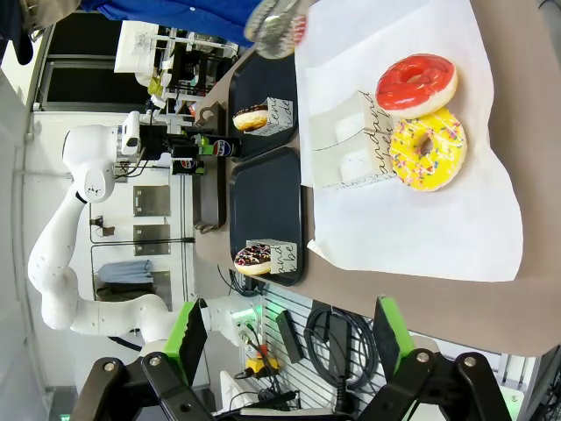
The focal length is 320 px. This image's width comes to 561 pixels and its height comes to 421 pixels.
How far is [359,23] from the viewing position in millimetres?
387

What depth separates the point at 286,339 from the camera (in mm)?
883

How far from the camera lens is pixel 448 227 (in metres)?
0.306

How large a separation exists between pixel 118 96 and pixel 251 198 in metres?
3.713

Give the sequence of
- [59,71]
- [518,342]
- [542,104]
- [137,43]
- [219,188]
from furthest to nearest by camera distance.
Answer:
[59,71] → [137,43] → [219,188] → [518,342] → [542,104]

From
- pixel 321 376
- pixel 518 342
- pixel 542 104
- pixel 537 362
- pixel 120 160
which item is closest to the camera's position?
pixel 542 104

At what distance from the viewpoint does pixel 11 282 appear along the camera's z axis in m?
2.523

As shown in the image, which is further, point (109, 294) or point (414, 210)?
point (109, 294)

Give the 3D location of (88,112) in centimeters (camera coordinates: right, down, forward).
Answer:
(-239.5, -129.8, 330.8)

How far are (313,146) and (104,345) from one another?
413.6 cm

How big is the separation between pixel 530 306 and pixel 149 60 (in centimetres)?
308.8

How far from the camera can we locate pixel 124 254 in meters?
3.613

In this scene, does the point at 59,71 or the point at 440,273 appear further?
the point at 59,71

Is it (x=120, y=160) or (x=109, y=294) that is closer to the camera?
(x=120, y=160)

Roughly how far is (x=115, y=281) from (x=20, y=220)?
144.1 centimetres

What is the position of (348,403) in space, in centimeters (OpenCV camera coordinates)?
(15.8, 43.8, 64.8)

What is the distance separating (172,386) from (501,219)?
29.3 cm

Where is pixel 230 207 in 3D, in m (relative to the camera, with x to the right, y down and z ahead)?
(-0.134, -0.025, 0.842)

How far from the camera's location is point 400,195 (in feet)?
1.201

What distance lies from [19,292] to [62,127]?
204.5cm

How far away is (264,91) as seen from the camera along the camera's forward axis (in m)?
0.683

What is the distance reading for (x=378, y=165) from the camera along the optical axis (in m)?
0.367

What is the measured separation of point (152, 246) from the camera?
12.438 feet
